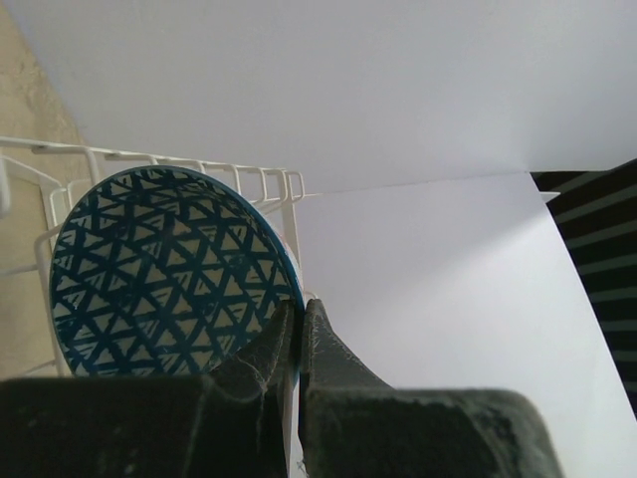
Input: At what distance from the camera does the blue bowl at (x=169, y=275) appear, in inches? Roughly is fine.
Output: Roughly 7 inches.
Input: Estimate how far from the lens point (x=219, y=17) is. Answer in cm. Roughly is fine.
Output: Roughly 34 centimeters.
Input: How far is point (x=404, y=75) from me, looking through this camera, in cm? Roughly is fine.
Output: Roughly 47 centimeters.
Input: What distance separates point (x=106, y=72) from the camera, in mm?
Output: Roughly 363 millimeters.
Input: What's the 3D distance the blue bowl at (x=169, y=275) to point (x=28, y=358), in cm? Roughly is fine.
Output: Roughly 13 centimeters.
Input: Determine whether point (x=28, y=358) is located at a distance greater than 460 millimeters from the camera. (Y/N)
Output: N.
